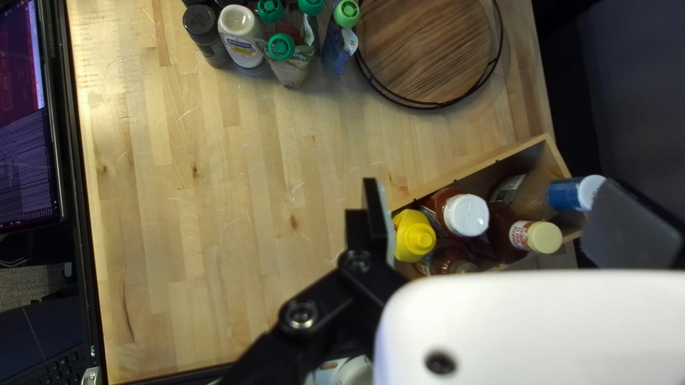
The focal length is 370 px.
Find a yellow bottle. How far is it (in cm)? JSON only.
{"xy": [415, 244], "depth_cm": 44.5}
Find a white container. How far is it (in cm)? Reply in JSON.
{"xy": [241, 27], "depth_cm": 47.4}
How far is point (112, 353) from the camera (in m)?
0.56
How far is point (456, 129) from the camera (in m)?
0.63
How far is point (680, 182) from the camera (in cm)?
60.4
